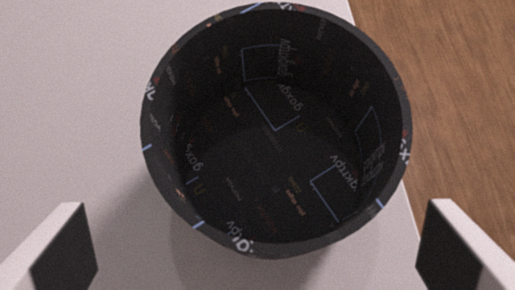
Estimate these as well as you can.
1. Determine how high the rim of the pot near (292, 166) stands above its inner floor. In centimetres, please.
6.7 cm
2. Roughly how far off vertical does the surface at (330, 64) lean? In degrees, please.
0°
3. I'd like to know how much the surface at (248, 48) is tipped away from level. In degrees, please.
90°
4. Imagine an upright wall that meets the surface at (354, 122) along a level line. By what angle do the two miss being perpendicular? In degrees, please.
90°
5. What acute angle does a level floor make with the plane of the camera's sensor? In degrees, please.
19°
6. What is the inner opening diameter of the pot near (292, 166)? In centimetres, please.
9.8 cm
